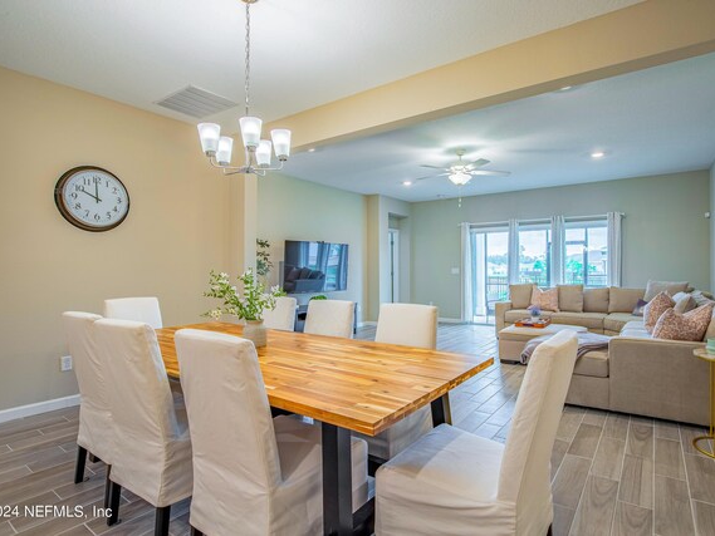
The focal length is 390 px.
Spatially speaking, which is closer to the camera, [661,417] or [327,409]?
[327,409]

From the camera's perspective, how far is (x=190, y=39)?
2675 millimetres

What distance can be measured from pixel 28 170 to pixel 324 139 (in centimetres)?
241

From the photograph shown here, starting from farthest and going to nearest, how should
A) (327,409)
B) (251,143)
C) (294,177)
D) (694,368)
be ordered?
(294,177), (694,368), (251,143), (327,409)

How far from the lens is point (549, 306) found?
614 cm

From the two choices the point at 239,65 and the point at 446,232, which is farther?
the point at 446,232

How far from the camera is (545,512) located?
56.9 inches

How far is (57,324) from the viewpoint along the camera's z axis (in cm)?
342

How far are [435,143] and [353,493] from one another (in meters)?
3.97

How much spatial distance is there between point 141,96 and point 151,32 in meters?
1.12

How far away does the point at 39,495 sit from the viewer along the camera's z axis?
215 centimetres

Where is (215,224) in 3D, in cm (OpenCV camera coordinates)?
(-158, -49, 446)

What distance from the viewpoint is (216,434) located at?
1413 millimetres

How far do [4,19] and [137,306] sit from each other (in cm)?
200

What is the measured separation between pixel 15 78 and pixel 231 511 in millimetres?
3707

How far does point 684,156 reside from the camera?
5093 mm

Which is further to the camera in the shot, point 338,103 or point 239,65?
point 338,103

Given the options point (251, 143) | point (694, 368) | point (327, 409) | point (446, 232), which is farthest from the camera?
point (446, 232)

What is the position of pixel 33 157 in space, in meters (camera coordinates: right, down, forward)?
(-2.61, -0.89, 3.28)

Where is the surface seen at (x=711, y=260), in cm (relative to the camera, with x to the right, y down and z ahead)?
(532, -11, 559)

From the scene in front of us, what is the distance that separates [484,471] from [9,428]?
11.5ft

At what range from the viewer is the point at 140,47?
279 cm

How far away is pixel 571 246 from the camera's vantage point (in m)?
7.11
